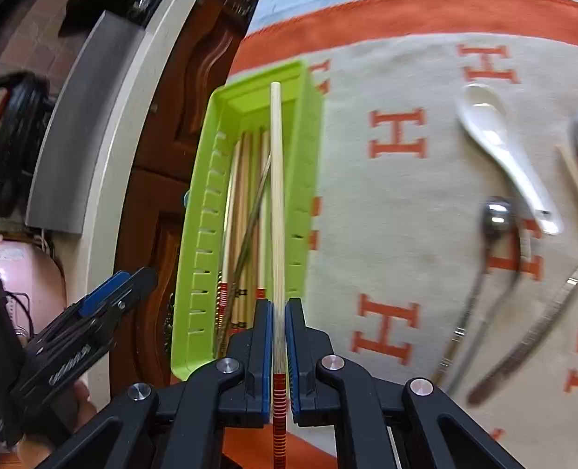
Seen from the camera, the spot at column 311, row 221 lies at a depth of 23.8 cm.
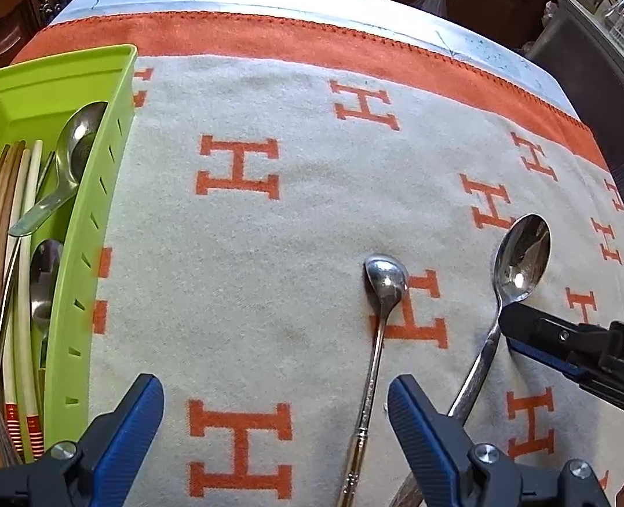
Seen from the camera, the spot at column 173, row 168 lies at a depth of 18.7 cm.
